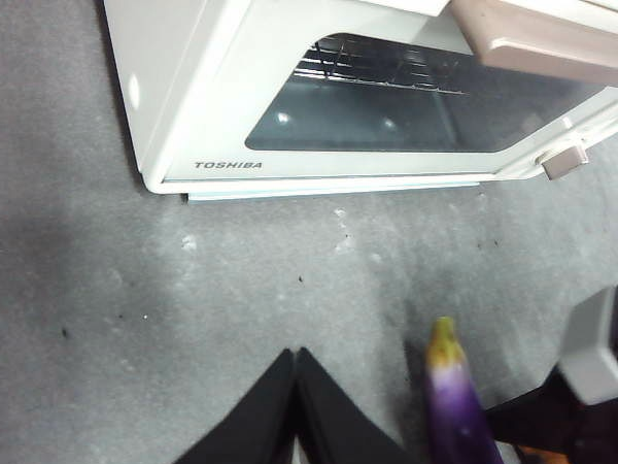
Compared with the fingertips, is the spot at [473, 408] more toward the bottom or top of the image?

bottom

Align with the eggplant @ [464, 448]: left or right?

right

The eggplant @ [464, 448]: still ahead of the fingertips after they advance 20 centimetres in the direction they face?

no

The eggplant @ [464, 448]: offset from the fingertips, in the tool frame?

right by 10.5 centimetres / down by 15.2 centimetres / forward by 13.0 centimetres

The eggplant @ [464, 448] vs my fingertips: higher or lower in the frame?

lower

